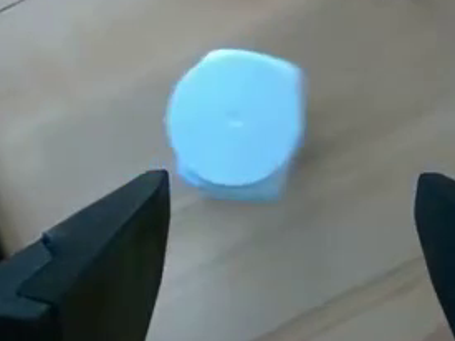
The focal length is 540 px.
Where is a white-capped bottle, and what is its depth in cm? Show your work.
Location: (237, 121)
Endpoints: (164, 118), (304, 131)
Apparent span = √((304 - 164)² + (131 - 118)²) = 141 px
Physical span ≈ 4.1 cm
Distance = focal length · physical span / apparent span = 540 · 4.1 / 141 = 15.7 cm
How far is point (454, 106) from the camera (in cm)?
23.6
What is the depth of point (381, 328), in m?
0.230
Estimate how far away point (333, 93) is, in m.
0.239
